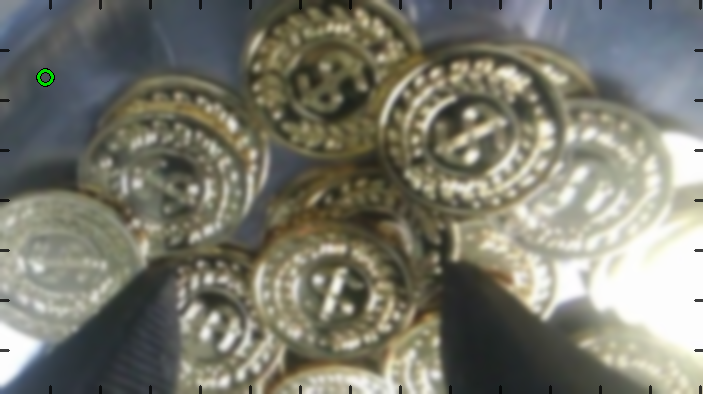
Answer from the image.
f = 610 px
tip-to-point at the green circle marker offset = 2 inches left, then 2 inches up, then 1 inch forward
